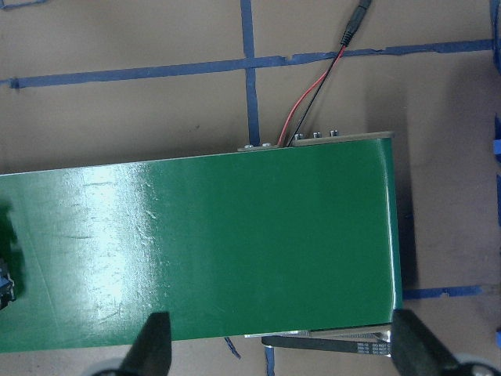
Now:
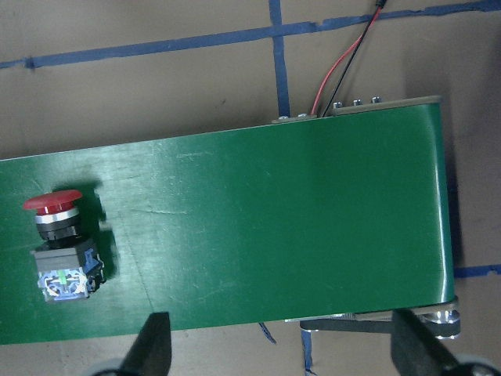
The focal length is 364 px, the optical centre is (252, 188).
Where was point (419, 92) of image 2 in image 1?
[379, 125]
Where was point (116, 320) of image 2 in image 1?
[84, 333]
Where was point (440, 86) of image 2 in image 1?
[398, 120]
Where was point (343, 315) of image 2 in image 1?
[299, 332]
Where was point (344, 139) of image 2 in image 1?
[304, 168]
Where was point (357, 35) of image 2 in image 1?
[323, 70]
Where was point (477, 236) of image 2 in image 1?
[431, 260]
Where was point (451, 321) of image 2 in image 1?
hidden
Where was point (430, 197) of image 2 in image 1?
[382, 224]
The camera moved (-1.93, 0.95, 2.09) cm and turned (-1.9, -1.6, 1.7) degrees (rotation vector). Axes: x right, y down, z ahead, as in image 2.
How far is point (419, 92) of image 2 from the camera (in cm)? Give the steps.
Same point in image 1: (379, 125)
Lens distortion: small
Without the rotation = (379, 125) rotated by (1.9, 1.6, -1.7) degrees = (389, 108)
Parallax in x = 389 - 419 = -30 px
Pixels from centre = 389 - 252 = 137 px
Depth = (focal length × move right - pixels from centre × move ahead) / parallax = (364 × (-1.93) - 137 × 2.09) / (-30) = (-702.52 - 286.33) / (-30) = -988.85 / (-30) = 33.0 cm
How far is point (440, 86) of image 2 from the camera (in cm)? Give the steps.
Same point in image 1: (398, 120)
Lens distortion: small
Without the rotation = (398, 120) rotated by (1.9, 1.6, -1.7) degrees = (409, 102)
Parallax in x = 409 - 440 = -31 px
Pixels from centre = 409 - 252 = 157 px
Depth = (focal length × move right - pixels from centre × move ahead) / parallax = (364 × (-1.93) - 157 × 2.09) / (-31) = (-702.52 - 328.13) / (-31) = -1030.65 / (-31) = 33.2 cm
